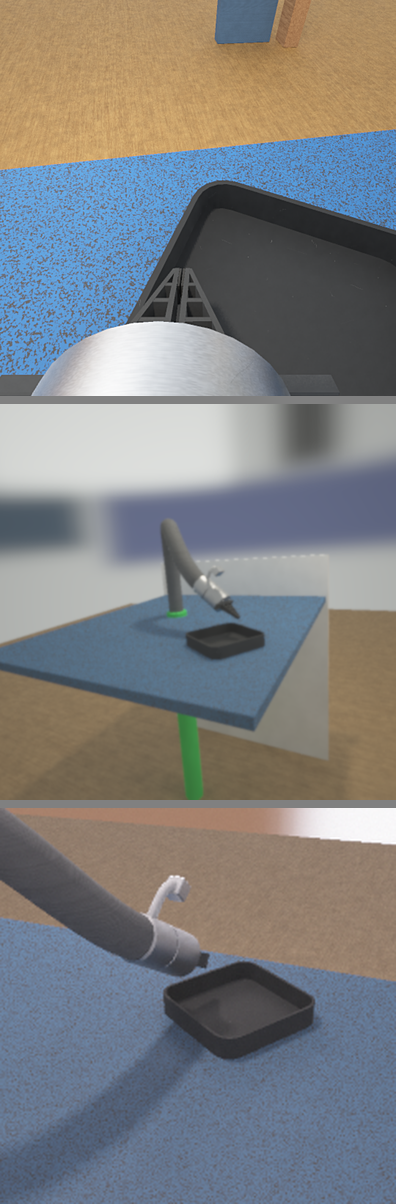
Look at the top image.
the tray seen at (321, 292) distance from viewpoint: 0.21 m
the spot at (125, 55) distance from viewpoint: 2.48 m
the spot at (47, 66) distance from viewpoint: 2.29 m
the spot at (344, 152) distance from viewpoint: 0.31 m
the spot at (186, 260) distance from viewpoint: 0.22 m
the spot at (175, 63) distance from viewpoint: 2.42 m
